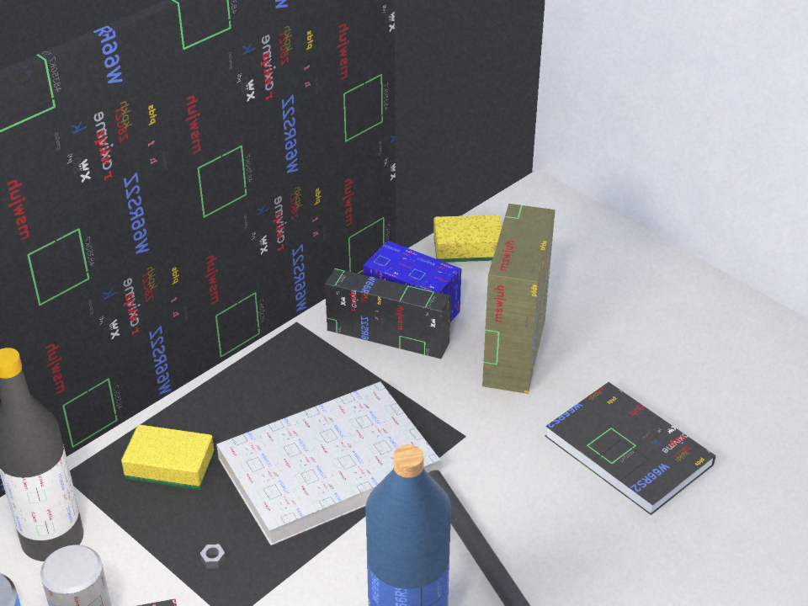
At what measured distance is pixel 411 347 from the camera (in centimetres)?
191.0

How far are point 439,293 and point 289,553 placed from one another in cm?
43.3

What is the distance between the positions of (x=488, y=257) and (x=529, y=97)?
1.606 metres

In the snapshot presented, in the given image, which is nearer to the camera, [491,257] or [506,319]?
[506,319]

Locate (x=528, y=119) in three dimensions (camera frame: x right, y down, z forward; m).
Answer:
(0.321, -0.473, 3.509)

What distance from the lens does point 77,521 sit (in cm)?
163.8

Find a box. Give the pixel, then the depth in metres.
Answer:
(388, 313), 1.885 metres

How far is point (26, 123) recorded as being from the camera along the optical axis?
1921 millimetres

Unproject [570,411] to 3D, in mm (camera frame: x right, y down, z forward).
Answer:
(220, 143, 1802)

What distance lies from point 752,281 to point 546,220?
1.275ft

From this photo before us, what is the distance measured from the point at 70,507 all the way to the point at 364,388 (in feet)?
1.375

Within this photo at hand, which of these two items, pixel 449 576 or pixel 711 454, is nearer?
pixel 449 576

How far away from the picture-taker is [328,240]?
2.543 meters

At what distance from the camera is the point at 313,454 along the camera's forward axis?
1730mm

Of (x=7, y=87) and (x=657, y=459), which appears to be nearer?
(x=657, y=459)

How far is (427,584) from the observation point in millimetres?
1420

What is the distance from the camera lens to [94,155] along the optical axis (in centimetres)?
203.8

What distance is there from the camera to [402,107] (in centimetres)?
355.0
